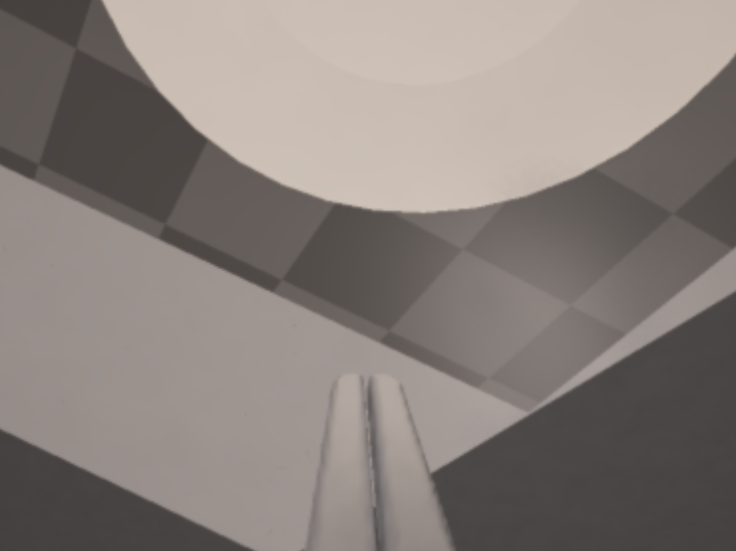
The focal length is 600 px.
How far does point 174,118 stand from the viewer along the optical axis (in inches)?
8.85

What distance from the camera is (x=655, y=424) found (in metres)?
1.617

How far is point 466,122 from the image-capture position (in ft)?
0.706

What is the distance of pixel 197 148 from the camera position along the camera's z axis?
0.233 m

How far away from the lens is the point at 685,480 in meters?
1.758

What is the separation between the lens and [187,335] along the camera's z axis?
0.304 meters

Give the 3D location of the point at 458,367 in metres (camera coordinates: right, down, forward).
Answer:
(0.044, 0.044, 0.311)

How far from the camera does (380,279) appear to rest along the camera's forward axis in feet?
0.905

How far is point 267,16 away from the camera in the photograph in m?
0.195

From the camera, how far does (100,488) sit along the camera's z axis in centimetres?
190.8

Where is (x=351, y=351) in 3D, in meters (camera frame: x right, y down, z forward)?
(-0.010, 0.037, 0.308)

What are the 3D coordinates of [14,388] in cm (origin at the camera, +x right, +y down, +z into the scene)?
(-20.3, 6.5, 33.5)
